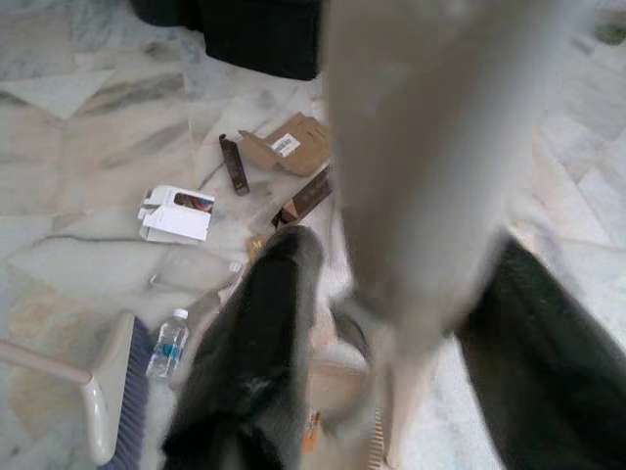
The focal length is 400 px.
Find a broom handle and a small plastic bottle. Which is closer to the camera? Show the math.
Broom handle: at (62, 369), depth: about 45.4 cm
Small plastic bottle: at (174, 332), depth: about 73.7 cm
Depths: 45.4 < 73.7
Answer: broom handle
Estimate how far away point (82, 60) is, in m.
1.075
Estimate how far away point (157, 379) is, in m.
0.694
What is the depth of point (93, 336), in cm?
73.5
